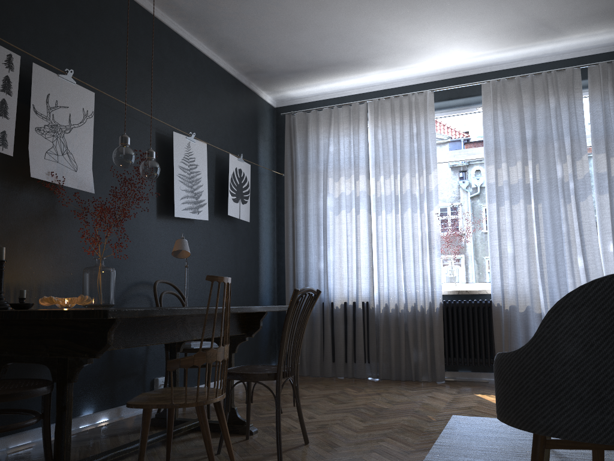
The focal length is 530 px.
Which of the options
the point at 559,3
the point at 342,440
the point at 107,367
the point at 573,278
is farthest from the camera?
the point at 573,278

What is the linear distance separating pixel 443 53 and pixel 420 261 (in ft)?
6.35

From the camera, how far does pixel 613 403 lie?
1.40m

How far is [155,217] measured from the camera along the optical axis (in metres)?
3.97

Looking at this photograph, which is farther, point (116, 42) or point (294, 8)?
point (294, 8)

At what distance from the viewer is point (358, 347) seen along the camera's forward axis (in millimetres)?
5174

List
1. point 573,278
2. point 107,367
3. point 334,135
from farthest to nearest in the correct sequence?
1. point 334,135
2. point 573,278
3. point 107,367

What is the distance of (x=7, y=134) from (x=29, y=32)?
69 cm

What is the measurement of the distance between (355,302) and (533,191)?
194cm

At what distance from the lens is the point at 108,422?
3354 millimetres

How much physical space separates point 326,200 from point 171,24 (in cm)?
222

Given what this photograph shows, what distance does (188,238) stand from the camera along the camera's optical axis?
434cm

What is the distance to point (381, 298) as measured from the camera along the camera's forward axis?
513cm

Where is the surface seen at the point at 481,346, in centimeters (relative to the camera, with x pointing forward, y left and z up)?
(480, -158, -96)

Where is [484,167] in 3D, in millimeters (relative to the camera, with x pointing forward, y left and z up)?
(5309, -1769, 711)

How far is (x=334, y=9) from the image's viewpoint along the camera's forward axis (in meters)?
4.14

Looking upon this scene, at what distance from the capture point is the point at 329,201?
217 inches

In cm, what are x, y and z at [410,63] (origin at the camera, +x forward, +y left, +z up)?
(509, -99, 168)

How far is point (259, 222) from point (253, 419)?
8.23 ft

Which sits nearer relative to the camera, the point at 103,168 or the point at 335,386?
the point at 103,168

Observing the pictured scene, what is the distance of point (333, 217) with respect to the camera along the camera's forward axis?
547cm

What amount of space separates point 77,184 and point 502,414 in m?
2.60
